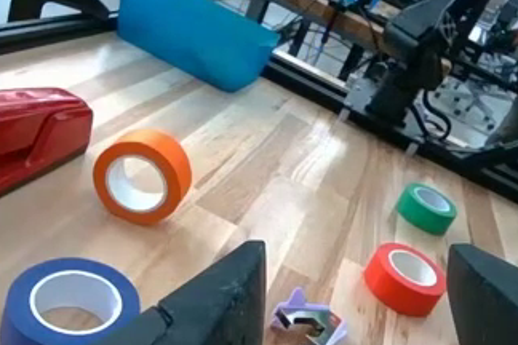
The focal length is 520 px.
Input: A tray lid slides in from the camera's right side. Which is hidden last: the green tape roll at (427, 210) or the orange roll at (143, 206)?
Output: The orange roll.
Input: If a text caption were centered exactly between the green tape roll at (427, 210) and the orange roll at (143, 206), on which side of the caption would the green tape roll at (427, 210) be: right or left?
Output: Right.
Input: If I tell someone to run a cable straight from the camera to one object, which needs less cable, the orange roll at (143, 206) or the green tape roll at (427, 210)?
Output: The orange roll.
